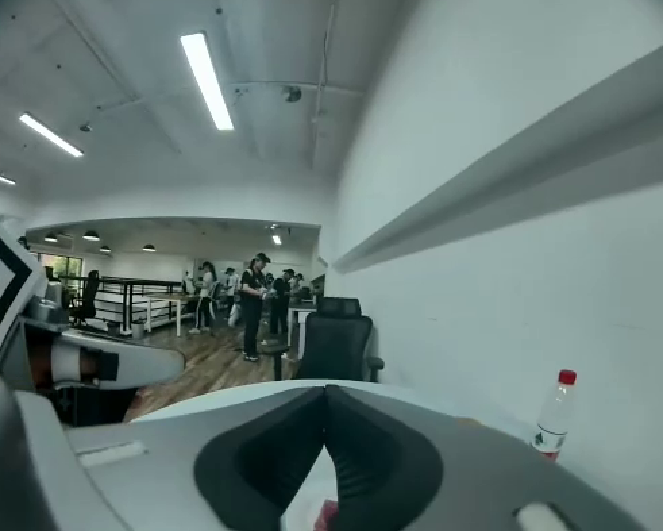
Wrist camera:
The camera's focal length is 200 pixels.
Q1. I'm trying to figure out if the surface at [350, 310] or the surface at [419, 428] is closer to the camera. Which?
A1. The surface at [419, 428]

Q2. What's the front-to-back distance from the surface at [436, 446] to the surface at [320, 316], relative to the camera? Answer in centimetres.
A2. ~130 centimeters

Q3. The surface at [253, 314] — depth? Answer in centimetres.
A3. ~237 centimeters

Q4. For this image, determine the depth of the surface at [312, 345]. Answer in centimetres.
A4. ~126 centimeters

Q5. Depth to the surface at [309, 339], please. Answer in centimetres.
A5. ~128 centimeters

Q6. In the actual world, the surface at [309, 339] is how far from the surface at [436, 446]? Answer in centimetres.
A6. ~132 centimeters

